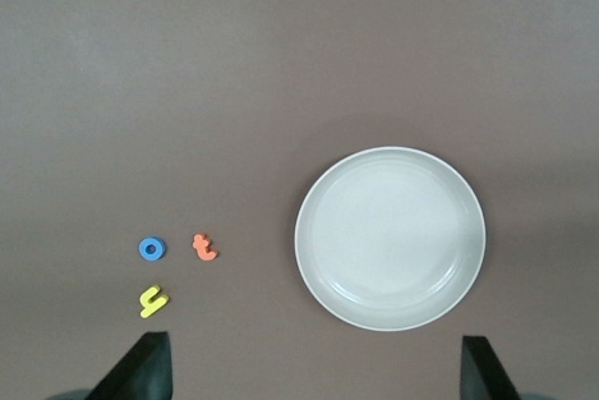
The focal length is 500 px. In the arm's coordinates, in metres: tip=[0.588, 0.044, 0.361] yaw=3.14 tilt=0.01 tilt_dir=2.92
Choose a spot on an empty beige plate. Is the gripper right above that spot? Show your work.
Empty beige plate: pixel (390, 238)
Spot straight below the gripper: (336, 184)
Offset right in the image ≈ 0.056 m
Offset up in the image ≈ -0.061 m
Image right, in the arm's axes = (cos(yaw), sin(yaw)) = (cos(3.14), sin(3.14)) = (-1.000, 0.002)
Image up, in the arm's axes = (-sin(yaw), cos(yaw)) = (-0.002, -1.000)
Move = offset right × image right + offset up × image up = 0.056 × (-1.000, 0.002) + (-0.061) × (-0.002, -1.000) = (-0.056, 0.061) m
Goal = tip + move = (0.588, 0.044) + (-0.056, 0.061) = (0.532, 0.105) m
Length of the move = √((-0.056)² + 0.061²) = 0.083 m
Lined up (within 0.02 m)? 0.083 ≥ 0.02, so no
